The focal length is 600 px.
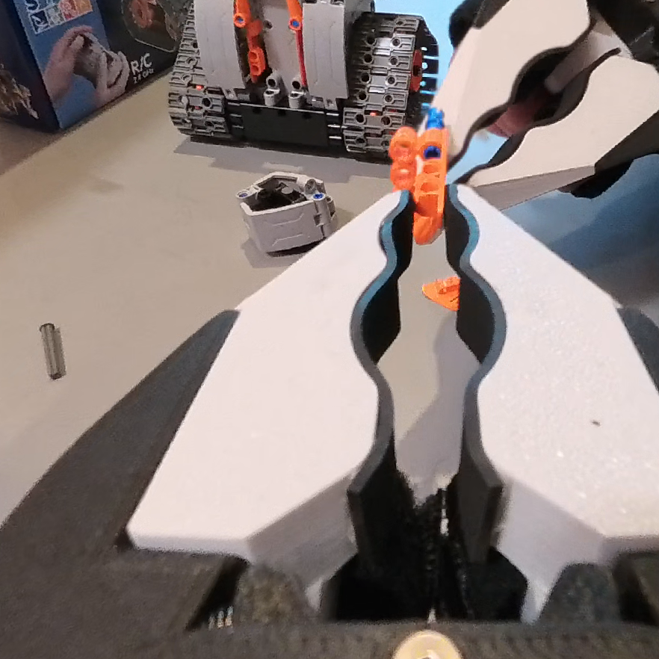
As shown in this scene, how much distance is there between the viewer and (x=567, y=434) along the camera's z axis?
0.07 m

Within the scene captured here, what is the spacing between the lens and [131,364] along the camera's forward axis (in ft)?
0.94

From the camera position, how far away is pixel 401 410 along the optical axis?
0.25 meters

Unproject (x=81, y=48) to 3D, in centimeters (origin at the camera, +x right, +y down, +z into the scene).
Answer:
(-16.3, -19.5, 42.5)

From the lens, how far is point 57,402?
0.902 ft

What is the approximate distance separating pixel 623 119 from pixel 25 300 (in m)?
0.28

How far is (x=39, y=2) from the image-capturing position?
38.6cm

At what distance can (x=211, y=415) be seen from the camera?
3.25 inches

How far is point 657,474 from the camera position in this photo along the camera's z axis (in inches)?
2.61

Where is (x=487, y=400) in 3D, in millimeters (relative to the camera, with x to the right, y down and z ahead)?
(21, 9, 78)

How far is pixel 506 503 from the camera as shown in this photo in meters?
0.07

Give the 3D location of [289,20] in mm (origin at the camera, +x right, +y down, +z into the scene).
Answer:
(-20, -174, 326)

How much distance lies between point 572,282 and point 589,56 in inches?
5.73

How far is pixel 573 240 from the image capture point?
0.31m
